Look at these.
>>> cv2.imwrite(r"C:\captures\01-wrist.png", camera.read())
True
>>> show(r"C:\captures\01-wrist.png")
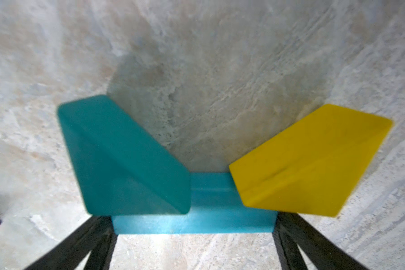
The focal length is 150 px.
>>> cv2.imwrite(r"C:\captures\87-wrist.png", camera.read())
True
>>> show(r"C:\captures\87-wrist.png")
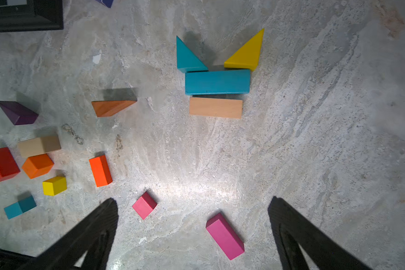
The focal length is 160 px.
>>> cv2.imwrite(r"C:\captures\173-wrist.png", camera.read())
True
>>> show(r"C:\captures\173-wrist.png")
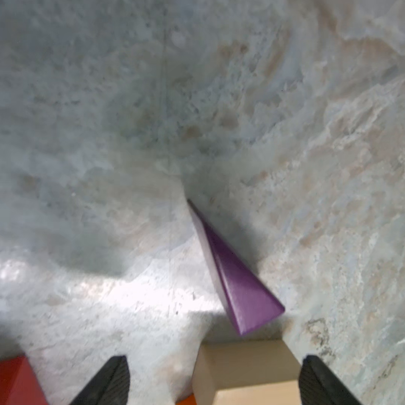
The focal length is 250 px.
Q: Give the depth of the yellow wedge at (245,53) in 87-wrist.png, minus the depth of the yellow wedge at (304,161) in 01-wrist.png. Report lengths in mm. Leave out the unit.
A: 140
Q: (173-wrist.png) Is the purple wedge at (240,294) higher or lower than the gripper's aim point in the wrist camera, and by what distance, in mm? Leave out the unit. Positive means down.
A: -15
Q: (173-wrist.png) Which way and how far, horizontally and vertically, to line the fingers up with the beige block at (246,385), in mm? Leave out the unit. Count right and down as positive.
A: 18, 40
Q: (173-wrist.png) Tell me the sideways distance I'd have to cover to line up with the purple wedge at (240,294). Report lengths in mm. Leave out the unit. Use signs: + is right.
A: 12
